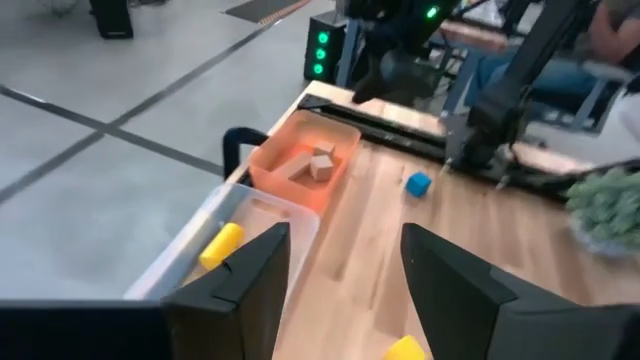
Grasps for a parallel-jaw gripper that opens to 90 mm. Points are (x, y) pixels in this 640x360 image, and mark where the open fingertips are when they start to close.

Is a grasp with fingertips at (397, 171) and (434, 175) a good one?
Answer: No

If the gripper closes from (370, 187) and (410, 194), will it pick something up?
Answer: No

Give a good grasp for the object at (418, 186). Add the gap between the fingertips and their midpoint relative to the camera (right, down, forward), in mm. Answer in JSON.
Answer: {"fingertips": [[396, 184], [435, 190]], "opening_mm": 73, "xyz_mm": [169, 8, 584]}

